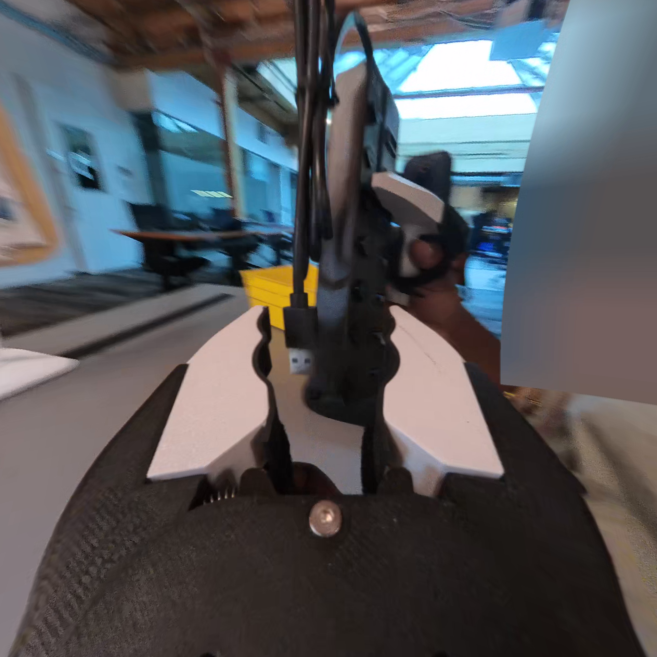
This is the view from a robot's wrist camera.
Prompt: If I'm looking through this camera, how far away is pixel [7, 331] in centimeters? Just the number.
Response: 218.5

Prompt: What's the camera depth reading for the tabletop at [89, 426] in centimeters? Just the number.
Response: 29.2

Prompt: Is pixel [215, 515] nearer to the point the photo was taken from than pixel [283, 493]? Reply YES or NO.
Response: YES.

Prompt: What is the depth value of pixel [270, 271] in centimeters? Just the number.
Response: 62.5

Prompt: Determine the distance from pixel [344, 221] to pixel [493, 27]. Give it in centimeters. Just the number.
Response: 461.4

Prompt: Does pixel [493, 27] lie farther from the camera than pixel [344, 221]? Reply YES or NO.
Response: YES.

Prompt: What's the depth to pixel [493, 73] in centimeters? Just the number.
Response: 389.7

